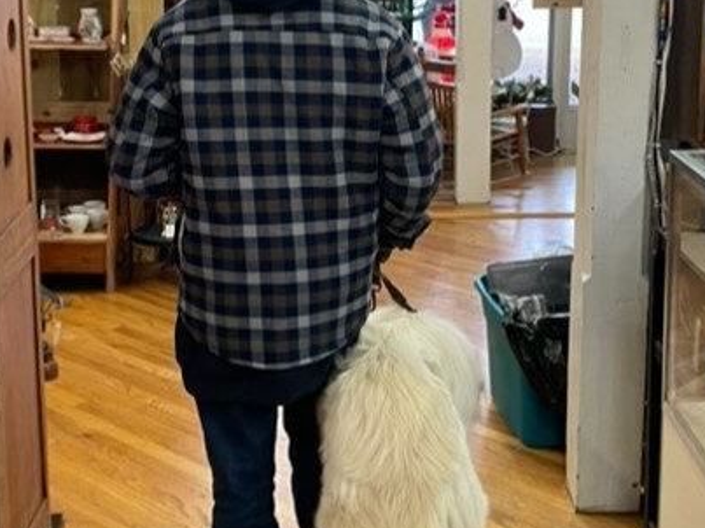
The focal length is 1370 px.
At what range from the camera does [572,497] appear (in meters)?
3.43

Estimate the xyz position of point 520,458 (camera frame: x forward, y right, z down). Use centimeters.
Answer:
(373, 46, 53)

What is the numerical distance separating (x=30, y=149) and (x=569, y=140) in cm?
592

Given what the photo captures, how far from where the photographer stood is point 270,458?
8.07ft

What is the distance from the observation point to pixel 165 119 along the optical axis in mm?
2258

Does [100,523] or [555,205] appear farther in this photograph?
[555,205]

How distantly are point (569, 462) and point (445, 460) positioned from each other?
1335 mm

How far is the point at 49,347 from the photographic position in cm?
420

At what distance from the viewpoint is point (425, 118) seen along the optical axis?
230cm

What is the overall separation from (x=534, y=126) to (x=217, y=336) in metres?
6.29

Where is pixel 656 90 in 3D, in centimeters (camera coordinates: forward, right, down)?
(314, 70, -40)

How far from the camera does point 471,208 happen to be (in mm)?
6905

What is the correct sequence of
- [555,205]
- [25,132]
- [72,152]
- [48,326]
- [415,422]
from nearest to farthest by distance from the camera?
[415,422]
[25,132]
[48,326]
[72,152]
[555,205]

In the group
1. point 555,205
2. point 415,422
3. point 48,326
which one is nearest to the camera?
point 415,422

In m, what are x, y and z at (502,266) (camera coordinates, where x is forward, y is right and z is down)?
(4.07, 0.45, 0.01)

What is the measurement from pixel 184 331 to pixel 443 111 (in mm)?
5172

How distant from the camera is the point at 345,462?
7.36 feet

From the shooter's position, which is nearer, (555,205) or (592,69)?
(592,69)

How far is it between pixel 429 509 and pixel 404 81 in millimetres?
705

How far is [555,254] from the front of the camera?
4.32m

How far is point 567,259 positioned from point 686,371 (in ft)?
4.91

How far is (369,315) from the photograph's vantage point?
96.2 inches
